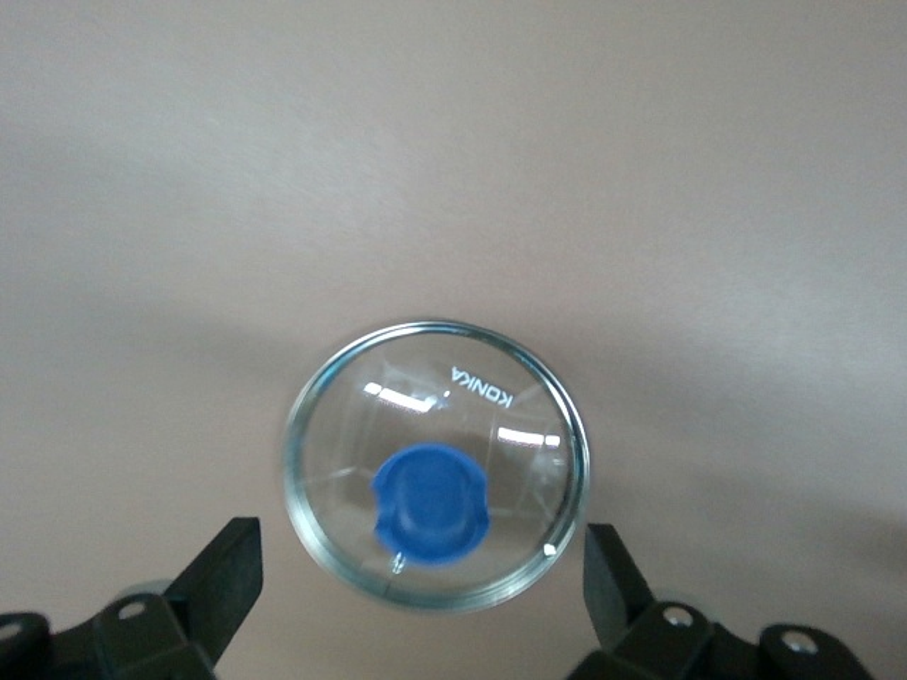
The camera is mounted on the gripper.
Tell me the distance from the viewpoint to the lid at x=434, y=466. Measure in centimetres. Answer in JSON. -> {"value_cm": 26}
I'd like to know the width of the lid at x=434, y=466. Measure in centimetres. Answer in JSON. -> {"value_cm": 17}
